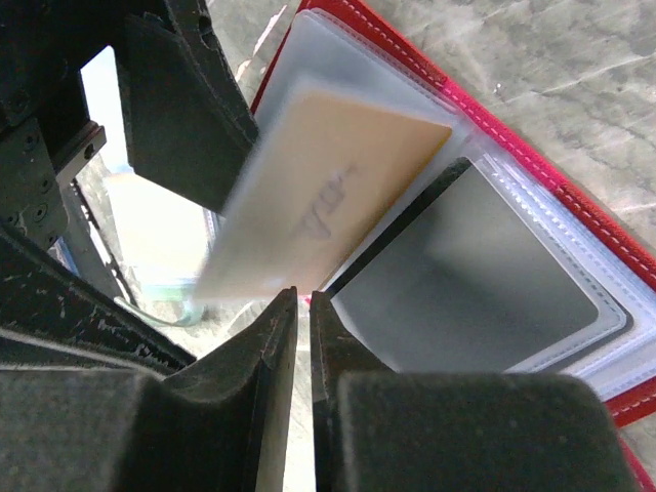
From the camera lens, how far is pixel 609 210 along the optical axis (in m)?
0.115

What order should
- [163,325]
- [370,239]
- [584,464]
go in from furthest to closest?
[163,325], [370,239], [584,464]

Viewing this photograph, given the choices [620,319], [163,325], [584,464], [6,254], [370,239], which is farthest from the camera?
[163,325]

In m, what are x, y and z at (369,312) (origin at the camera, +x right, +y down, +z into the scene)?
(0.014, 0.022, 0.151)

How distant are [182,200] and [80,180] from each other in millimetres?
141

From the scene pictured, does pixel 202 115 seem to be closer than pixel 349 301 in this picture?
Yes

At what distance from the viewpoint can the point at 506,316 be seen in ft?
0.398

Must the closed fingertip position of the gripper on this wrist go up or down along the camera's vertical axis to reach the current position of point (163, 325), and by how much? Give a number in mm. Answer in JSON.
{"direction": "down", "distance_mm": 33}

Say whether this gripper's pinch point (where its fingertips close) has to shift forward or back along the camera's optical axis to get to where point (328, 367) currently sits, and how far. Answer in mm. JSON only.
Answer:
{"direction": "back", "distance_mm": 68}

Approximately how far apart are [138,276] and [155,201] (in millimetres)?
59

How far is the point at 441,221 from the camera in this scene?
12.8cm

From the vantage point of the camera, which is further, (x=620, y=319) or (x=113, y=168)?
(x=113, y=168)

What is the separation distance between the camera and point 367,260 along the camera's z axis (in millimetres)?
148

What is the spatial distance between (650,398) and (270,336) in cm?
10.2

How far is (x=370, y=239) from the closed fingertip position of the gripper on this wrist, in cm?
3.2

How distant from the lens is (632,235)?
0.372ft

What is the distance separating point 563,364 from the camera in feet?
0.388

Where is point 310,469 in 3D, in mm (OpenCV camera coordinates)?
(-9, 113, 224)

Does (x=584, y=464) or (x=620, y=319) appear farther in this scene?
(x=620, y=319)

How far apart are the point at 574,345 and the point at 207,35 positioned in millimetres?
131

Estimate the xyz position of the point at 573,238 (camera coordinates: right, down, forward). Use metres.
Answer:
(0.063, -0.002, 0.115)

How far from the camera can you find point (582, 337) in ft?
0.373

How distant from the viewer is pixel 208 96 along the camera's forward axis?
12.6 centimetres

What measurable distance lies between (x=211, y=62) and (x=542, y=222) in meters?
0.100

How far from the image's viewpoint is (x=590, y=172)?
11.6 centimetres

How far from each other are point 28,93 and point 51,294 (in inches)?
2.14

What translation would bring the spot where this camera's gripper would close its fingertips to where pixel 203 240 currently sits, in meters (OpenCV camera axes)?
(-0.052, -0.021, 0.068)
